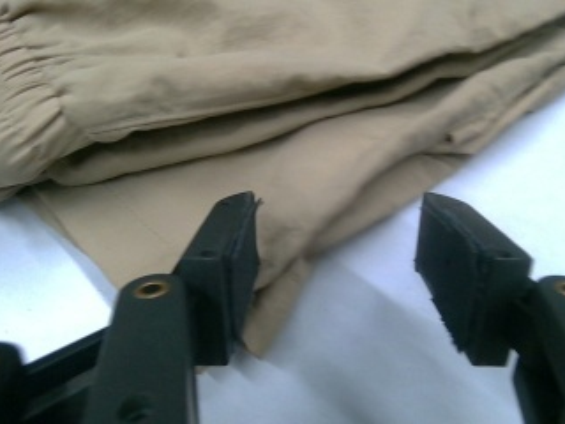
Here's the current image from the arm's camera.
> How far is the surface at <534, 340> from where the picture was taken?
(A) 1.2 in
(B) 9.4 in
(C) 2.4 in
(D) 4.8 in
C
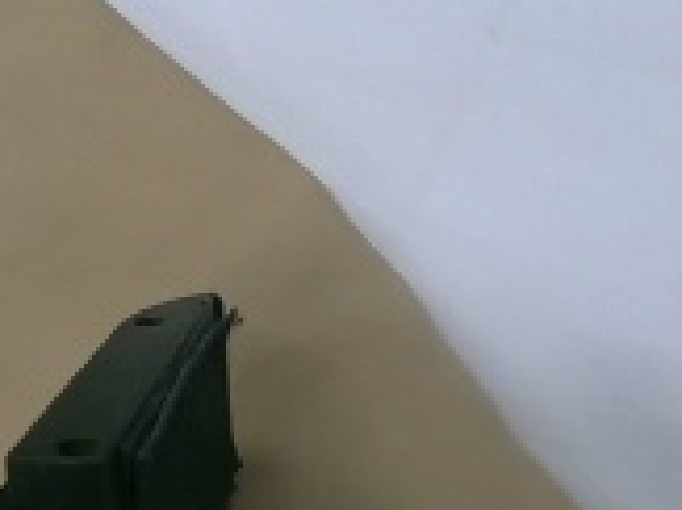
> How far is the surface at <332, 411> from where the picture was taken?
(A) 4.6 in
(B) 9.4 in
A
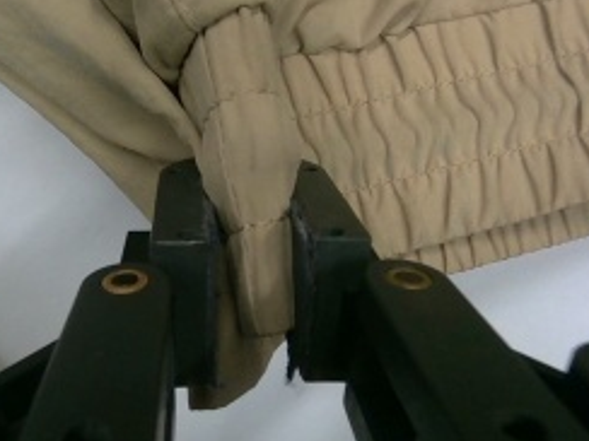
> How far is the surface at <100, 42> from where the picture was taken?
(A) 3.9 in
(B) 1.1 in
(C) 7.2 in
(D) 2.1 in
A
